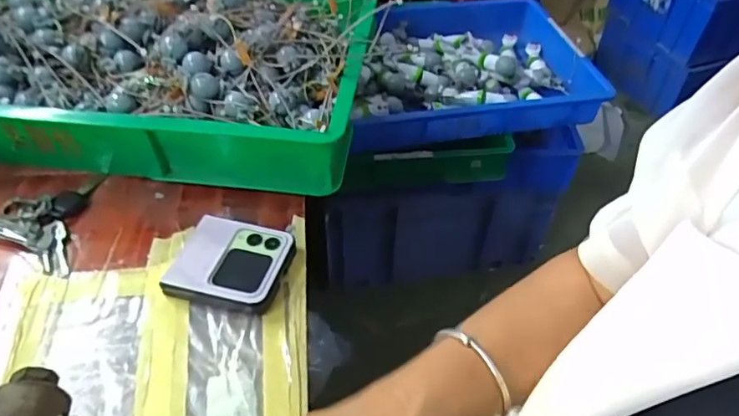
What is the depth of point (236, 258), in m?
0.436
